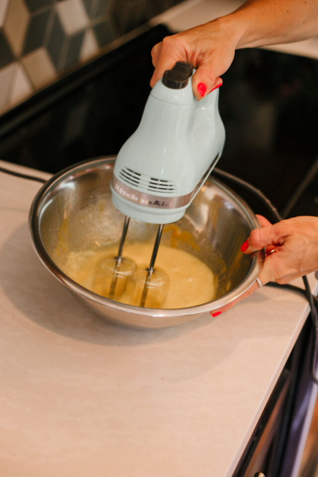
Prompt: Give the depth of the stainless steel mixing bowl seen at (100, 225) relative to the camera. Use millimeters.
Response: It's roughly 855 millimeters from the lens.

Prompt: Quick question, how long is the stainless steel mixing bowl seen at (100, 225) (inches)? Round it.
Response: Around 11 inches, longest side.

